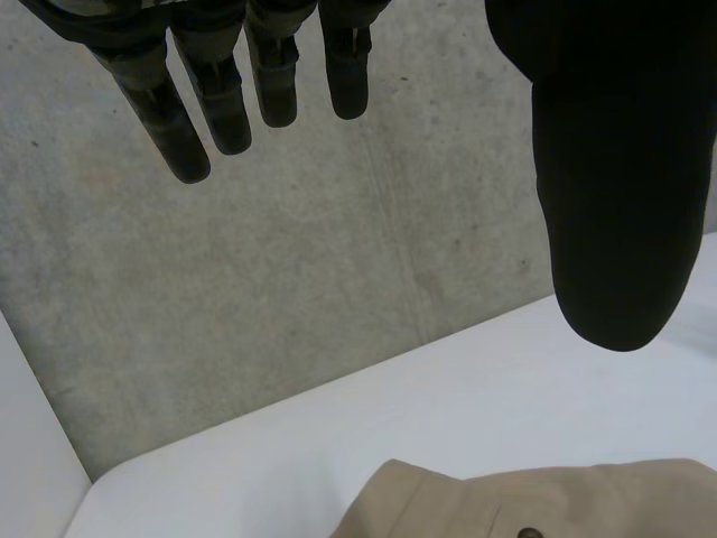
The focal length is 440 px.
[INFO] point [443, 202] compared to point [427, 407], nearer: Point [427, 407].
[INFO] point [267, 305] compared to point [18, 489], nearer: Point [18, 489].
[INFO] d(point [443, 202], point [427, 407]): 333 millimetres.
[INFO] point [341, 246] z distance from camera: 701 millimetres.
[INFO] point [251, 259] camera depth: 670 millimetres.
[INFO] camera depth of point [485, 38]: 695 millimetres.
